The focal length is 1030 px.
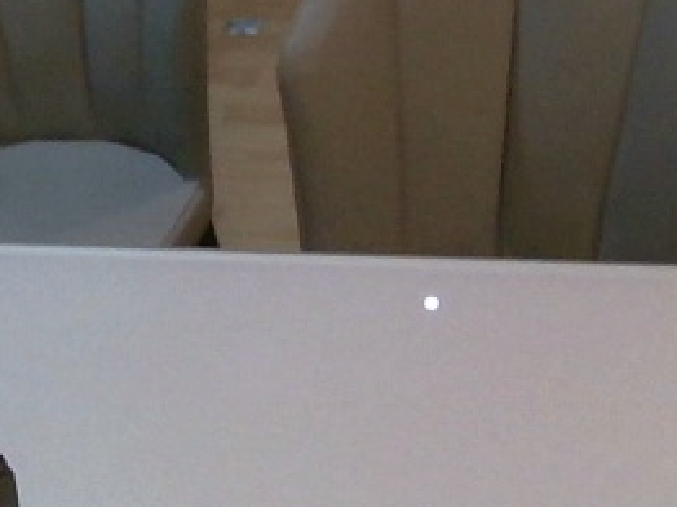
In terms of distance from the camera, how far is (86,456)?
615 millimetres

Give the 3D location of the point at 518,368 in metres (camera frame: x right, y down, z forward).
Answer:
(0.119, 0.076, 0.680)

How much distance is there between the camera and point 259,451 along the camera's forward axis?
2.027 ft

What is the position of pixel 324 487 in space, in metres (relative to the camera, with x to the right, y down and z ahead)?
(-0.008, 0.135, 0.591)

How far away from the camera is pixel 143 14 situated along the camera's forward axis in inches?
54.87

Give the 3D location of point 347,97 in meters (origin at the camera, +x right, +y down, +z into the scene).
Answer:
(0.010, -0.163, 1.077)

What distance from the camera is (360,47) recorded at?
106.8cm

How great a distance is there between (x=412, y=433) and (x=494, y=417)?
54 mm

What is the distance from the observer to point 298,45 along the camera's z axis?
1.044 metres

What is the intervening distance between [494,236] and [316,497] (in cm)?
68.5

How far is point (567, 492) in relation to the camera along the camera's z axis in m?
0.584

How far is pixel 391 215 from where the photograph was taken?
3.873 feet

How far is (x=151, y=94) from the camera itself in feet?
4.824

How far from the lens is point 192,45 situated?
1381mm
